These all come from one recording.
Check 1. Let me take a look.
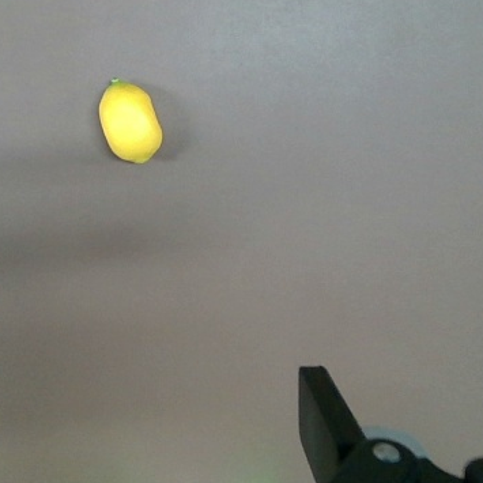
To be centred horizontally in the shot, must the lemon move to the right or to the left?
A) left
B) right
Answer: B
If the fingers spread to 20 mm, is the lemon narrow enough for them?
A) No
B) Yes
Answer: A
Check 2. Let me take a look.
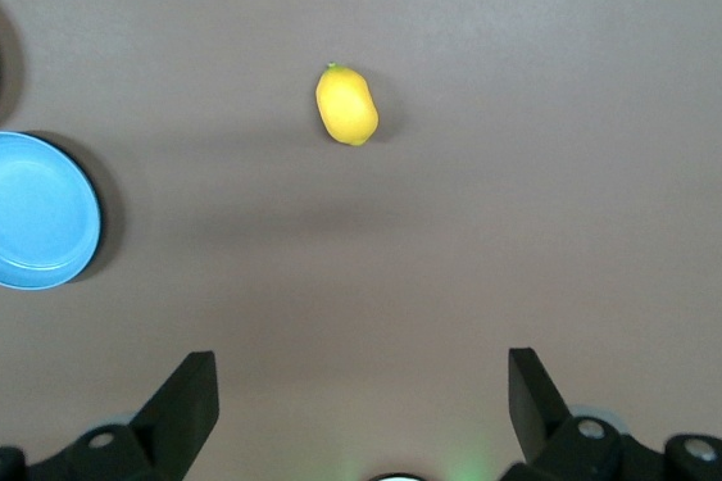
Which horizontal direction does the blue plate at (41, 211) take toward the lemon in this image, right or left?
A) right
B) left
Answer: A
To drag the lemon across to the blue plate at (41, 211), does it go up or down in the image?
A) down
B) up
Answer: A
